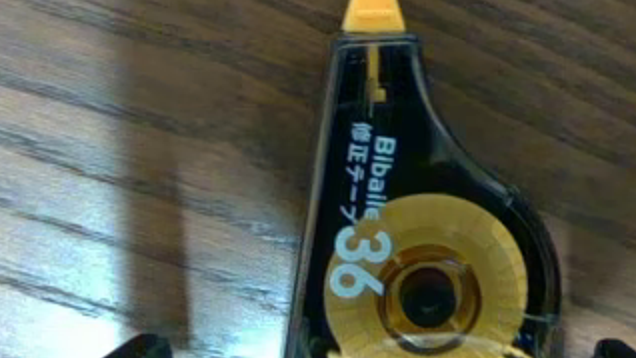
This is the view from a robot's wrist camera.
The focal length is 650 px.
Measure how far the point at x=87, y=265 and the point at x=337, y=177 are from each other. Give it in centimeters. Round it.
4 cm

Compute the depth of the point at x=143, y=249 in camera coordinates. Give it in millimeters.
102 mm

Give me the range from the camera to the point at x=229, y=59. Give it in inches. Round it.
4 in

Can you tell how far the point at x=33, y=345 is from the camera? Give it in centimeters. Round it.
11 cm

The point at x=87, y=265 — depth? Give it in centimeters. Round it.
10 cm

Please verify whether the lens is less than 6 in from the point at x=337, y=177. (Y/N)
Y

